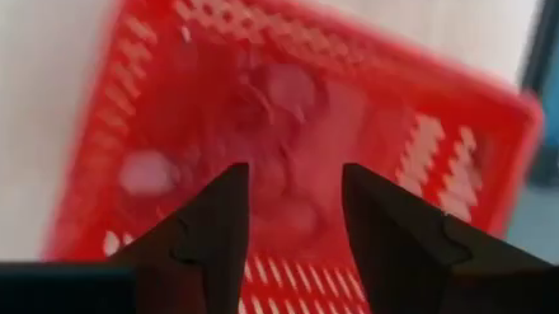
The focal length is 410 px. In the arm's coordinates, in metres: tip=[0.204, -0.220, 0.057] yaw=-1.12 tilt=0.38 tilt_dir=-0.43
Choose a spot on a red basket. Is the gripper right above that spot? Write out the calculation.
Red basket: at (245, 79)
Where the gripper would land: (238, 140)
Gap right in the image ≈ 0.002 m
Gap up in the image ≈ 0.026 m
Image right, in the arm's axes = (cos(yaw), sin(yaw)) = (cos(-1.12), sin(-1.12)) = (0.436, -0.900)
Image up, in the arm's axes = (-sin(yaw), cos(yaw)) = (0.900, 0.436)
Move = gap right · image right + gap up · image up = 0.002 · (0.436, -0.900) + 0.026 · (0.900, 0.436) = (0.024, 0.010) m
Goal = tip + move = (0.204, -0.220) + (0.024, 0.010) = (0.228, -0.210) m
Length of the move = √(0.024² + 0.010²) = 0.026 m
Lined up (within 0.02 m)? 0.026 ≥ 0.02, so no
